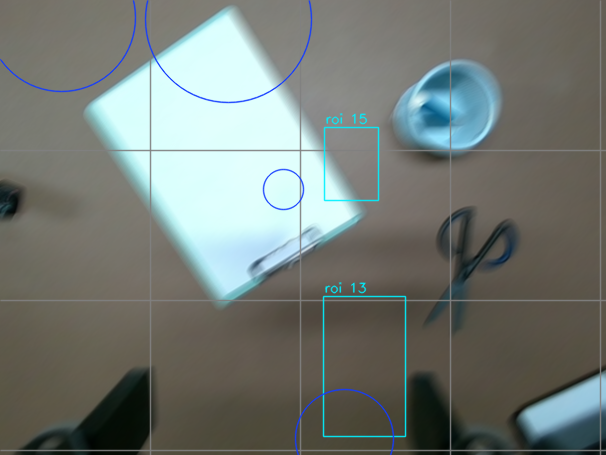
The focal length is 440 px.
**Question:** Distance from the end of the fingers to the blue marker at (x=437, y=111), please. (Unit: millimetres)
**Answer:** 382

